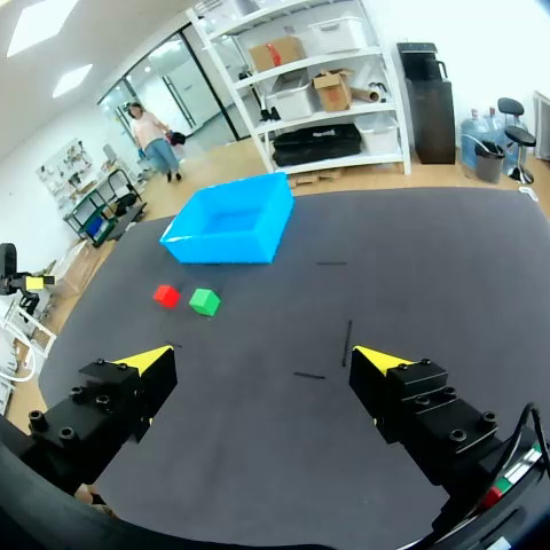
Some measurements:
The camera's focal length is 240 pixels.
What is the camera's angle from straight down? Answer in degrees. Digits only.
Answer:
45
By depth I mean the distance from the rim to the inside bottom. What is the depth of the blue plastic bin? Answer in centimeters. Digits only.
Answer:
7.2
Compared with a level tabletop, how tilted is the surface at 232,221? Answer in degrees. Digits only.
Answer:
5
